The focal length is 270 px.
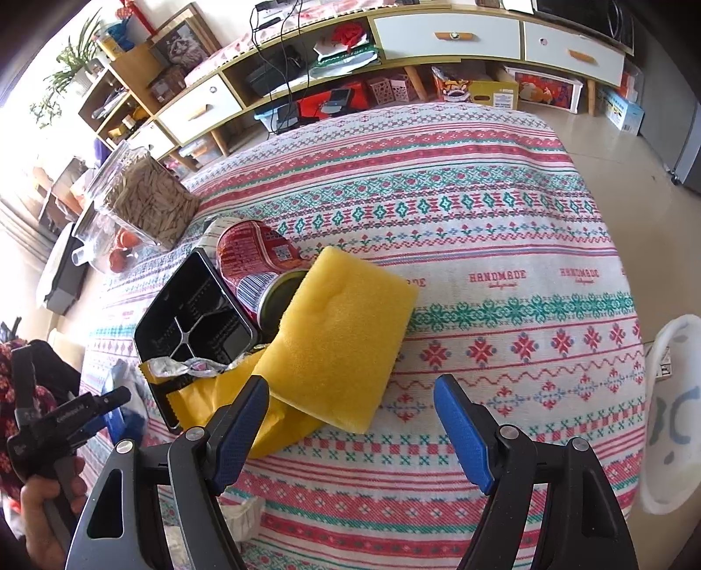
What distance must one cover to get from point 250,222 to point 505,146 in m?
0.242

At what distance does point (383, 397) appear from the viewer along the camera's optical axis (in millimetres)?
155

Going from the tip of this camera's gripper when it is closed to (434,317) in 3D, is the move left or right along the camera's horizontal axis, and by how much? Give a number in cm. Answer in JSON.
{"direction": "right", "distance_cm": 5.0}

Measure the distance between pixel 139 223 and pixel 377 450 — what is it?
1.107 feet

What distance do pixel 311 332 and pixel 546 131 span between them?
1.080 feet

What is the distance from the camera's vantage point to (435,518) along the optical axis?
0.117 metres

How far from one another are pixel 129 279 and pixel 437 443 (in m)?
0.438

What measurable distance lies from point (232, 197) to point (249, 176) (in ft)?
0.118

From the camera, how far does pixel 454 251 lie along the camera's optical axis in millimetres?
175

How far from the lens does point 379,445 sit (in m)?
0.145

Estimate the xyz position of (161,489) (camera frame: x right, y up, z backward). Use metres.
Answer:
(-0.183, -0.173, -0.165)

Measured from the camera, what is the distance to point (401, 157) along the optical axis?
222 mm

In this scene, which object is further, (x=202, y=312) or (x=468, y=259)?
(x=202, y=312)

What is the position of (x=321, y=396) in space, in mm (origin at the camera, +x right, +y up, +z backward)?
(-15, -41, -122)

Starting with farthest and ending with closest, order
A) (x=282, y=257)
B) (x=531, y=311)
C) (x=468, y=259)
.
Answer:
(x=282, y=257) → (x=468, y=259) → (x=531, y=311)

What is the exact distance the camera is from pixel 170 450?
0.195 feet

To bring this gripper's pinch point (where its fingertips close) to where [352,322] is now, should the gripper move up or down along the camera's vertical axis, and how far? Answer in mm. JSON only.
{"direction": "up", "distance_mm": 30}

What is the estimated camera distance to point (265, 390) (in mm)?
105

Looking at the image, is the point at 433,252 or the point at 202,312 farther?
the point at 202,312

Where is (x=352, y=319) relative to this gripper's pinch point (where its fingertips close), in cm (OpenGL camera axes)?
(-0.1, 3.1, -0.1)

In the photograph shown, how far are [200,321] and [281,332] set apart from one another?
101mm

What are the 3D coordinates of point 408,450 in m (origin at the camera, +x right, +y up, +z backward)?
(0.032, -0.081, -0.139)

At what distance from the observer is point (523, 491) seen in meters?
0.046

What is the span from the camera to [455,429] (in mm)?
86

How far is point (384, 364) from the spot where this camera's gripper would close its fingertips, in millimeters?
18

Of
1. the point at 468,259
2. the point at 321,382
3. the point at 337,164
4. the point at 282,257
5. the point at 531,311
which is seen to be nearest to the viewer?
the point at 321,382

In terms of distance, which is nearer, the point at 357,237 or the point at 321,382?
the point at 321,382
